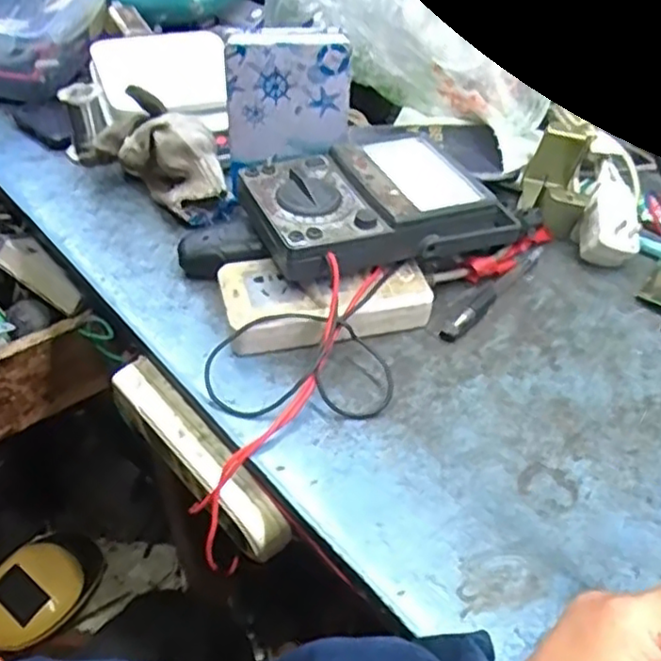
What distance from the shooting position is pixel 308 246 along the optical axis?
461 mm

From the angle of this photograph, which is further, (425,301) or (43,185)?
(43,185)

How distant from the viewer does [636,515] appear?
1.375 ft

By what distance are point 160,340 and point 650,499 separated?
346 millimetres

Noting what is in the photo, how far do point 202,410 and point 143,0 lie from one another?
1.872 ft

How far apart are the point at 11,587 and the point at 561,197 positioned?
3.233 feet

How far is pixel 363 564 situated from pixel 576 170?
0.414m

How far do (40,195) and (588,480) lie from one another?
51.1 centimetres

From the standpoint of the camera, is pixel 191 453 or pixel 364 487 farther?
pixel 191 453

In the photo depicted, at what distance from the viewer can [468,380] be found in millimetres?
487

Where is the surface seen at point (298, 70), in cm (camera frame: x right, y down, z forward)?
(-2.5, -19.9, 52.9)

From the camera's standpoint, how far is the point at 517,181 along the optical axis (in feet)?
2.054

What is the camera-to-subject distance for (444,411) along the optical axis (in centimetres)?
46.5

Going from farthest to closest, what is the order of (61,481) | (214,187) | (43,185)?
(61,481) → (43,185) → (214,187)

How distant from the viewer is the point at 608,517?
41.7 centimetres

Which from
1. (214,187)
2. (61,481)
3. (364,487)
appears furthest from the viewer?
(61,481)

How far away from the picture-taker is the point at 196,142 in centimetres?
57.3

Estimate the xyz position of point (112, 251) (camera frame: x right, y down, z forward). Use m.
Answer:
(-0.178, -0.064, 0.566)

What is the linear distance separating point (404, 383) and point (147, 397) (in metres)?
0.186

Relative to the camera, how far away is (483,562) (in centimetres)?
39.1

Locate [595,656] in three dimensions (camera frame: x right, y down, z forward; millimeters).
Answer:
(106, 131, 278)

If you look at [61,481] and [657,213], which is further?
[61,481]

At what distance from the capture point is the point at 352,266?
1.612 ft
